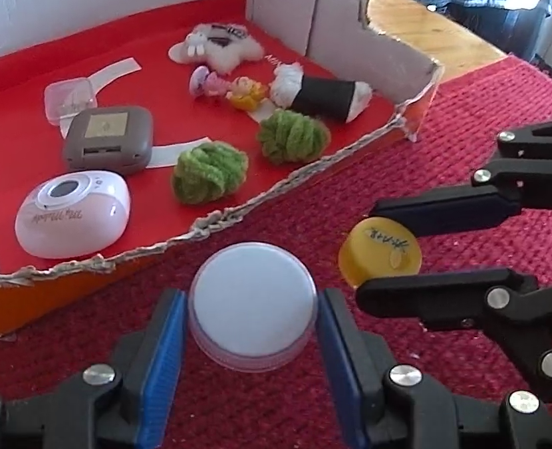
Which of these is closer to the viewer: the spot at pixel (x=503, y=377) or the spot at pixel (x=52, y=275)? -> The spot at pixel (x=52, y=275).
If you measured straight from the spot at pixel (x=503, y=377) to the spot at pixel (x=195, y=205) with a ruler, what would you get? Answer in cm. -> 16.2 cm.
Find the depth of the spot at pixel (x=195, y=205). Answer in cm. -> 18.6 cm.
